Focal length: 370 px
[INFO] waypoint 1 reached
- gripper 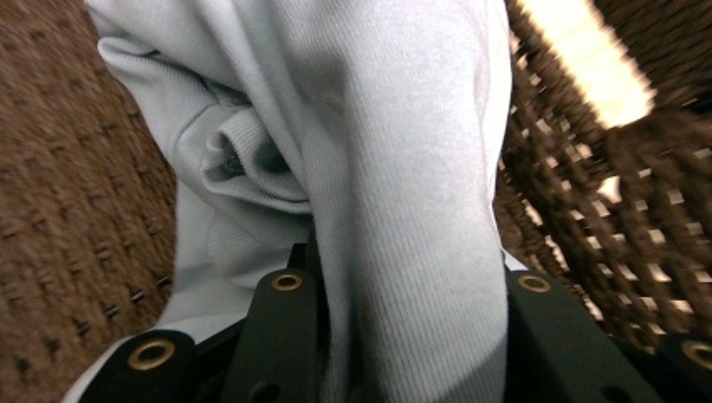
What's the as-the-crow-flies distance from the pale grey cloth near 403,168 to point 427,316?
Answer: About 2.5 cm.
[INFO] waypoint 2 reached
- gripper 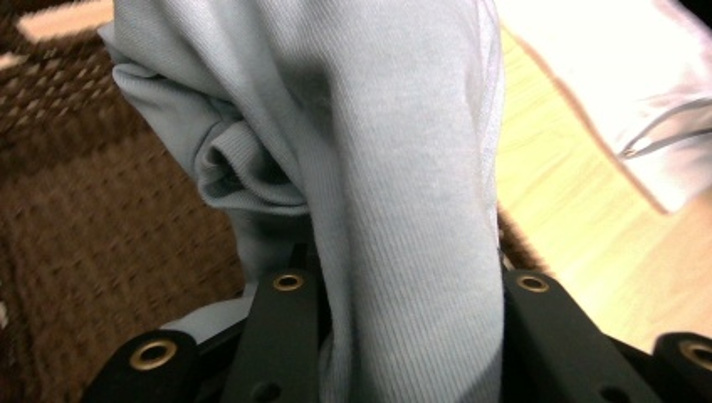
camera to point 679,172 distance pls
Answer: I'd say 38.5 cm.
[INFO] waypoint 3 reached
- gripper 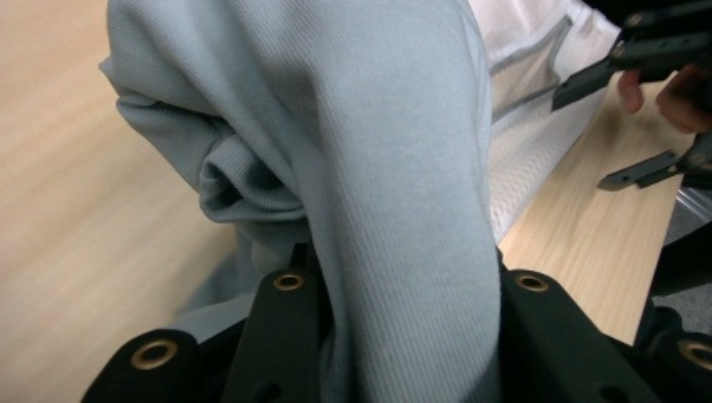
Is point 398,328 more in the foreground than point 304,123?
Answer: Yep
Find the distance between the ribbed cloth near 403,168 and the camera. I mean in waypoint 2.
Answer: I'd say 6.4 cm.
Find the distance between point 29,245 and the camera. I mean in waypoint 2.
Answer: It's 24.0 cm away.
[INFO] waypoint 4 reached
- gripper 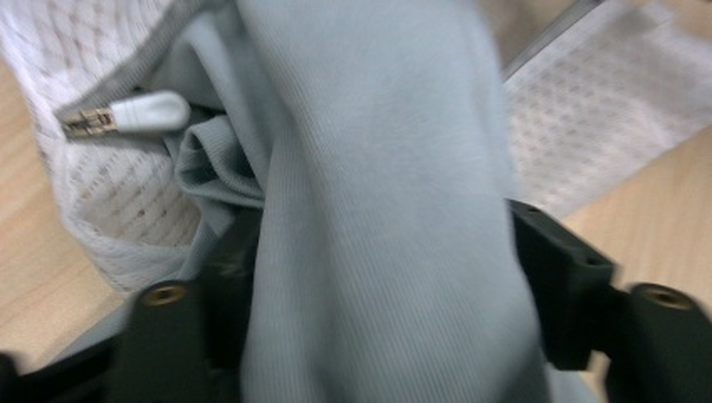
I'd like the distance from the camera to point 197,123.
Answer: 10.0 cm.
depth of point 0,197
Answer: I'd estimate 12.3 cm.
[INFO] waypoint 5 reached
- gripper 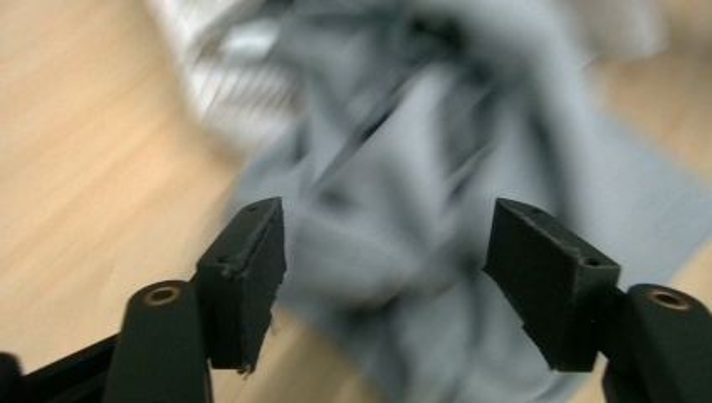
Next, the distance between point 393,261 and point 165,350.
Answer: Around 10.2 cm.
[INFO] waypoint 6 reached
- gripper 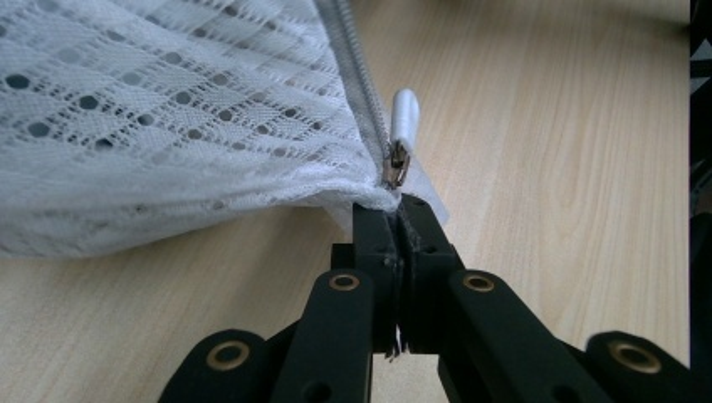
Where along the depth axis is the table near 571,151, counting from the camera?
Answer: Roughly 16.7 cm.
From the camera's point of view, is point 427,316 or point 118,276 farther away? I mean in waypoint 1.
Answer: Farther: point 118,276
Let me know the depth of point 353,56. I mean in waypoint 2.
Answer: 6.9 cm, roughly.
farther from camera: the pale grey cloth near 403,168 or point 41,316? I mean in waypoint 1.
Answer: point 41,316
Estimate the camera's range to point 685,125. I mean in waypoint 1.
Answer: 10.7 cm.
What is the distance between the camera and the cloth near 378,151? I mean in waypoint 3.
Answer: The camera is 6.7 cm from the cloth near 378,151.
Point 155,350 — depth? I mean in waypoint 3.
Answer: 6.1 cm from the camera.
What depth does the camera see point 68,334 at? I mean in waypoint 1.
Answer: Point 68,334 sits about 14.2 cm away.
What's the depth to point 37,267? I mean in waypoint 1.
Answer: I'd estimate 14.3 cm.
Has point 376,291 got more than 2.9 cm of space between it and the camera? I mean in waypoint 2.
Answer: Yep
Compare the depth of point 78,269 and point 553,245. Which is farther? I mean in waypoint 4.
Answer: I'd go with point 78,269.
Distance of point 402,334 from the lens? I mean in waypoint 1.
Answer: Estimated at 6.0 cm.
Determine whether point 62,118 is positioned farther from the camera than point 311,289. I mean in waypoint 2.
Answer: Yep
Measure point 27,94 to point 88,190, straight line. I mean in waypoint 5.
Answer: Approximately 6.1 cm.
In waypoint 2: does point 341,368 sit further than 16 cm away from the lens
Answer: Nope
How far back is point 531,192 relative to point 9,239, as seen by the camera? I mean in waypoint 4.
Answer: Something like 3.4 cm.
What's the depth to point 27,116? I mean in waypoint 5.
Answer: Somewhere near 16.3 cm.
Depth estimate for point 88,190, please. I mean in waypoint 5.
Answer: Around 15.2 cm.
